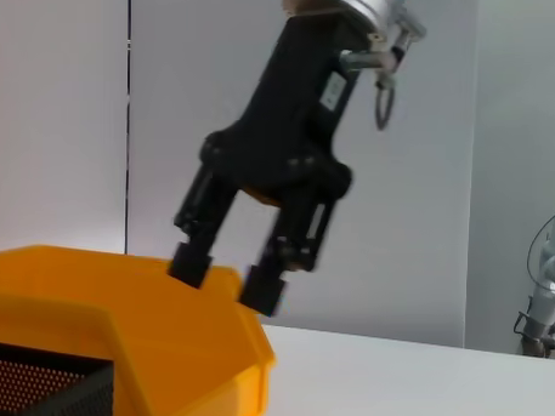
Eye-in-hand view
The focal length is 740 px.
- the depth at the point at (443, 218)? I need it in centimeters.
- about 81.2 cm
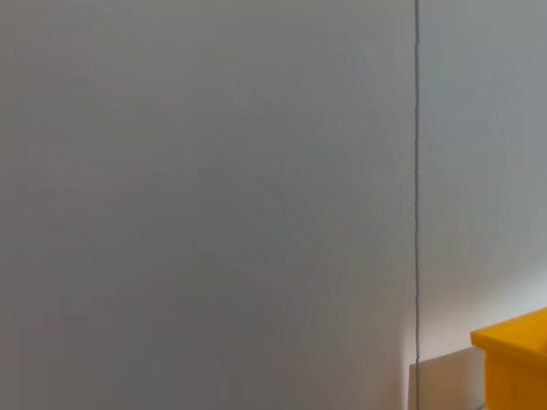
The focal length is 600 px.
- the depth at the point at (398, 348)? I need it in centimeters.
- about 48.6 cm
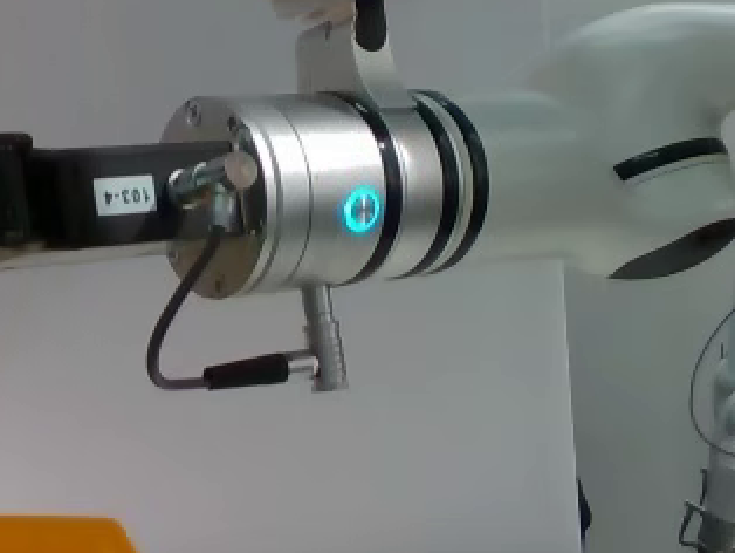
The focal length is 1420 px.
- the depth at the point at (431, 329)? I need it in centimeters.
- about 81.8 cm
